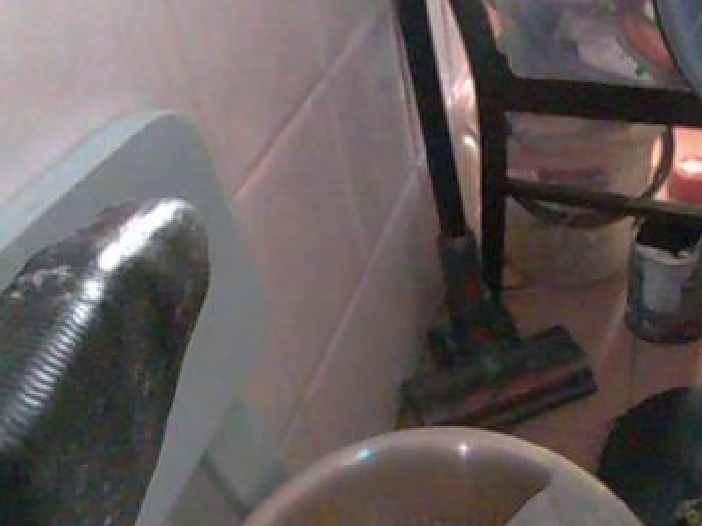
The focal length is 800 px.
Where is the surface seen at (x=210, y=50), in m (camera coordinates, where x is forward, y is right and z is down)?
(0.515, -0.090, -0.138)

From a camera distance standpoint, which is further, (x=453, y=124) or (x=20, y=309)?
(x=453, y=124)

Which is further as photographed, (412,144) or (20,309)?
(412,144)

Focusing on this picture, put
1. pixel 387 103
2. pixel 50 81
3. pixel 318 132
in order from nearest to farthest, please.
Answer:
pixel 50 81
pixel 318 132
pixel 387 103

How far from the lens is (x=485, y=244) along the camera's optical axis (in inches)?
39.09

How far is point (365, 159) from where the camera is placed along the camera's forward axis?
0.777 metres

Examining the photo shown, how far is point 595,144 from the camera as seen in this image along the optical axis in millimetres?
898

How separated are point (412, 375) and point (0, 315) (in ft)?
2.971

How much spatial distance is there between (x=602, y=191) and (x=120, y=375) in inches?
36.16

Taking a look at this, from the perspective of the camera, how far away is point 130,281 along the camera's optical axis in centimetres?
8.1

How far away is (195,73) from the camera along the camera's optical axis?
50.4 centimetres

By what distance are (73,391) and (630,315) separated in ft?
3.274

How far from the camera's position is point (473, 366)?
0.952 metres

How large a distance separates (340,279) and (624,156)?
15.59 inches

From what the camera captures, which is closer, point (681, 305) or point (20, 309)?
point (20, 309)

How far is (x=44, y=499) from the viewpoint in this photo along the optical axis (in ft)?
0.215

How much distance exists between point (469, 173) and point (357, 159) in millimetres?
247

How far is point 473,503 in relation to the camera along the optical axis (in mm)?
540

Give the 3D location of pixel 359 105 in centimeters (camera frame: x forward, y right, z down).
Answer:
(75.3, 0.8, -15.0)

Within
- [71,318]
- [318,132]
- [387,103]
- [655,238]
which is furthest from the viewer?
[655,238]

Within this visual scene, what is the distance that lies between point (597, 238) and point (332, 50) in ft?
1.579

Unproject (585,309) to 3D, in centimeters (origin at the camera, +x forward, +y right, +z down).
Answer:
(104.1, 30.7, 6.0)

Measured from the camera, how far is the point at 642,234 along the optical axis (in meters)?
0.939
